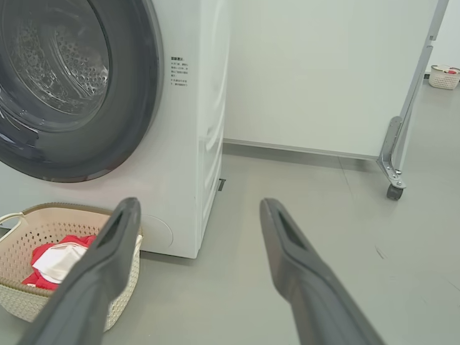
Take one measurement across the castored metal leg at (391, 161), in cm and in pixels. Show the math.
True size ~ 25.2 cm
Opposite edges: (389, 123), (393, 199)
Apparent size = sqrt((393 - 389)**2 + (199 - 123)**2) = 76 px
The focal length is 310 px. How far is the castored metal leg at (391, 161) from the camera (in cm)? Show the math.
Distance from the camera = focal length * true size / apparent size = 310 * 25.2 / 76 = 102.8 cm
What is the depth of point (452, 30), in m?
2.22
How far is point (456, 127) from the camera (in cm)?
156.1
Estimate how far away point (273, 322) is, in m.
0.61
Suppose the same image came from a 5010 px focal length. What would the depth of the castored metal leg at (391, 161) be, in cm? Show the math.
Distance from the camera = focal length * true size / apparent size = 5010 * 25.2 / 76 = 1661.2 cm
